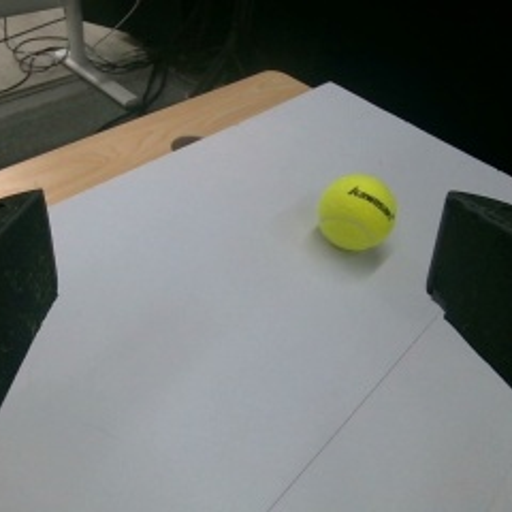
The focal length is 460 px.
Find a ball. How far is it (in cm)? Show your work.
Position in the image: (359, 212)
Edges: (318, 212), (395, 212)
Span in pixels = 395 - 318 = 77 px
True span: about 6.3 cm
Distance = focal length * true span / span in pixels = 460 * 6.3 / 77 = 37.6 cm
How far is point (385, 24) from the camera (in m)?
1.232
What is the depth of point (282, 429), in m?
0.299
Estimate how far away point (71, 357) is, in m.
0.316
